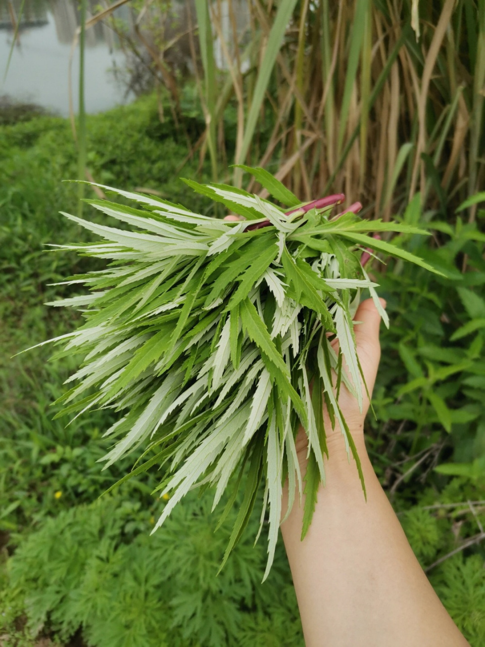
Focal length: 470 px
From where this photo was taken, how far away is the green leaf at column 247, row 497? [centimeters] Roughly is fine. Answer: 32 cm from the camera.
